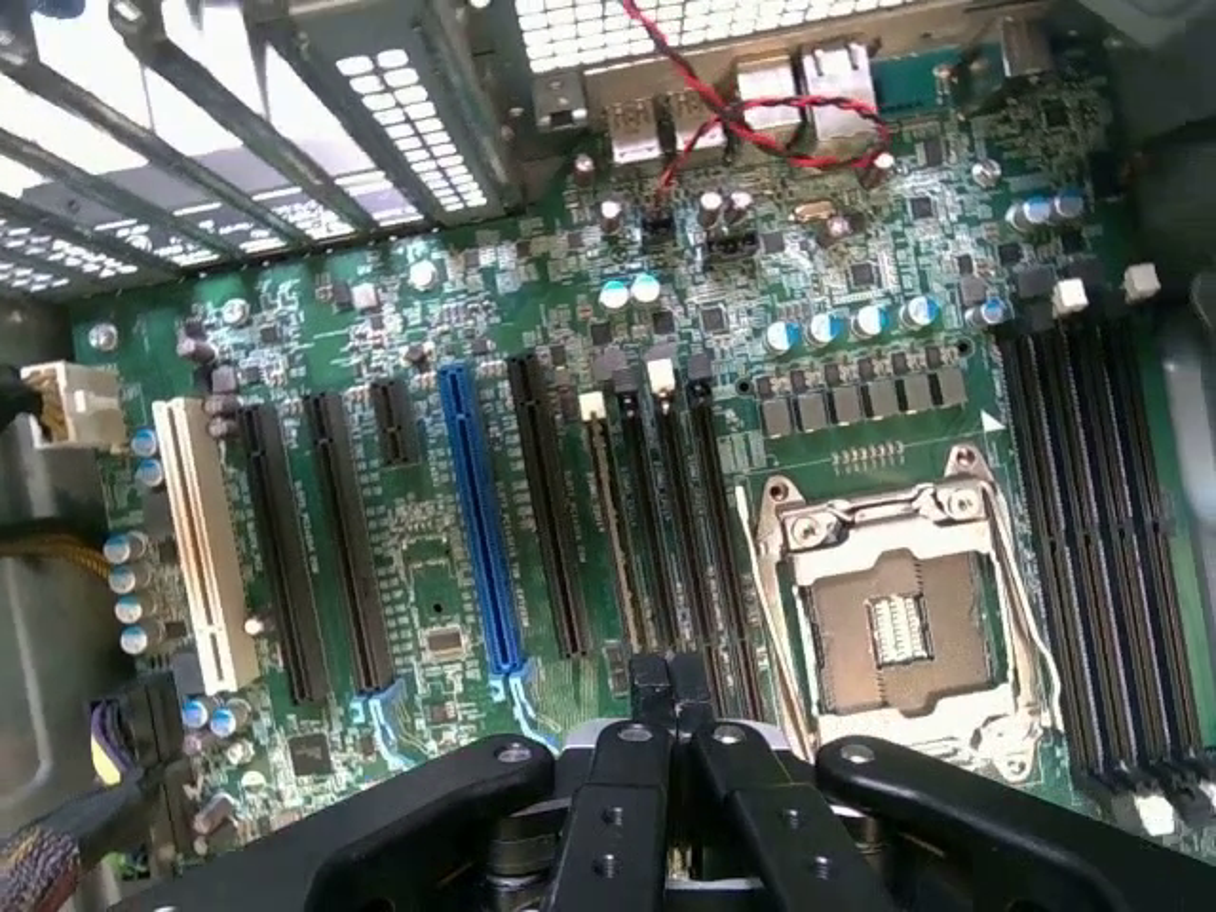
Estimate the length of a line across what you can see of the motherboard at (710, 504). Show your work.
Real size ≈ 31.4 cm
Edge pixels: (115, 589), (1168, 439)
Size in the image = √((1168 - 115)² + (589 - 439)²) = 1064 px
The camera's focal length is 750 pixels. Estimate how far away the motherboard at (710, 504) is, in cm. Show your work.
Depth = focal length · real size / size in the image = 750 · 31.4 / 1064 = 22.1 cm
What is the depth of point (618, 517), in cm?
22.1
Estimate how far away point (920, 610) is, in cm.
21.9
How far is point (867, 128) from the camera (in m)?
0.191
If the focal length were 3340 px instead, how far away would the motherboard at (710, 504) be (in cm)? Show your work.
Depth = focal length · real size / size in the image = 3340 · 31.4 / 1064 = 98.6 cm
